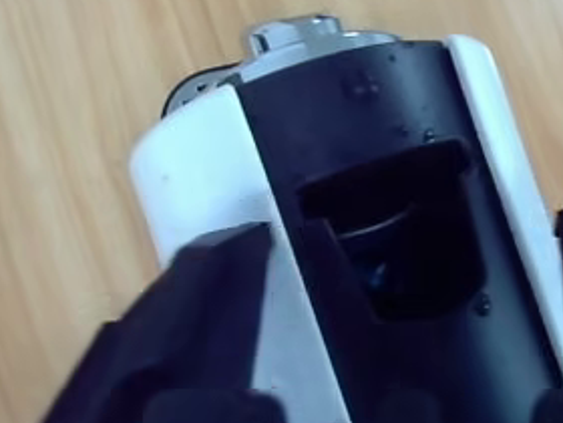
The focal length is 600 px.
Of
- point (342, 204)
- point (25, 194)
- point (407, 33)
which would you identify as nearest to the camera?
point (342, 204)

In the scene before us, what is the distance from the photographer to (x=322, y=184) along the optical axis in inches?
4.90

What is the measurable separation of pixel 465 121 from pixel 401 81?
17 millimetres

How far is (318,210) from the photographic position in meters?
0.126

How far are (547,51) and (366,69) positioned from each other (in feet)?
0.994

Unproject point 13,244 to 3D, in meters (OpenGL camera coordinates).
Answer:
(-0.129, -0.017, -0.331)

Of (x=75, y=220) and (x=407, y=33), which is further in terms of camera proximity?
(x=407, y=33)

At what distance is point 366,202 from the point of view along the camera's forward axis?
0.414ft

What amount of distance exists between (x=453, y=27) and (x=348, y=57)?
0.899 feet

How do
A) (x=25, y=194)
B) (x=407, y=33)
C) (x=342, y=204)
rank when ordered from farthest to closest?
(x=407, y=33), (x=25, y=194), (x=342, y=204)

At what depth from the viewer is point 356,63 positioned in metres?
0.127

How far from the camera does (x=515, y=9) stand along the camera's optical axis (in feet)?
1.238

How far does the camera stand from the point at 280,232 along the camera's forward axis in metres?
0.125

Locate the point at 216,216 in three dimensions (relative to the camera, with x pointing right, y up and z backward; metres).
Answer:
(-0.013, -0.001, -0.133)

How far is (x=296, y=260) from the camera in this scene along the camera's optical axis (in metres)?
0.124

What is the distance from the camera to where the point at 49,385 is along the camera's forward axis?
0.322 m

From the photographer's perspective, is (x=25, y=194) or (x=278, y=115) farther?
(x=25, y=194)

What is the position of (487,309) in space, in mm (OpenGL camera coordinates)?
(44, -21, -122)

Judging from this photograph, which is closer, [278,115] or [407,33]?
[278,115]

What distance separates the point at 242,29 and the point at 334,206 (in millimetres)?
256

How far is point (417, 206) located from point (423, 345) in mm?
30

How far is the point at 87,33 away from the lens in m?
0.350

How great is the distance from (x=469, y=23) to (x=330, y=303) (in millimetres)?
306
